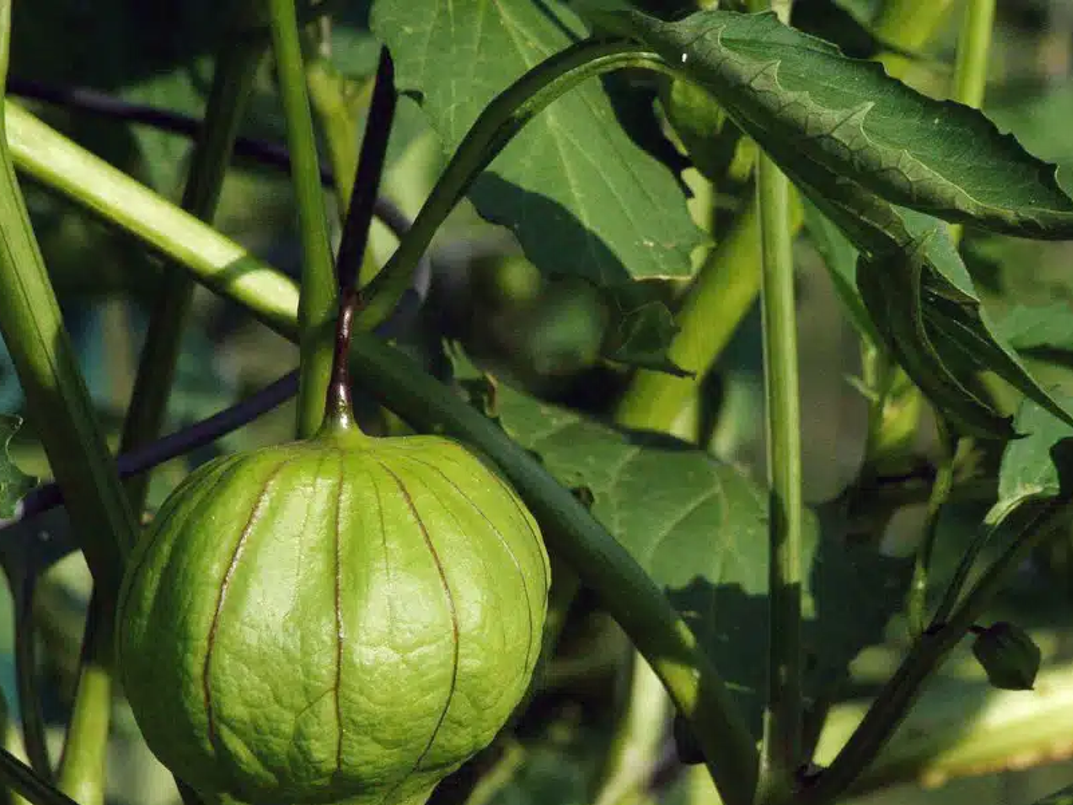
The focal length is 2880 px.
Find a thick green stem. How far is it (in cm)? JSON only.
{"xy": [782, 682], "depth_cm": 27.2}
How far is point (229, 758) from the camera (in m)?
0.237
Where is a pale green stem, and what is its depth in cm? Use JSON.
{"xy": [133, 435], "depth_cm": 31.6}
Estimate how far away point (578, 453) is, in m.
0.319
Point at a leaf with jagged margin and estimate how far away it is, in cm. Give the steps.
Position in the image: (710, 543)
Endpoints: (498, 391), (862, 648)
Size in the image = sqrt((862 - 498)^2 + (648 - 391)^2) = 446 px
True size: about 4.9 cm
Distance = focal length * true size / size in the image = 2880 * 4.9 / 446 = 31.6 cm
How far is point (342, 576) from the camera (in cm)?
23.7
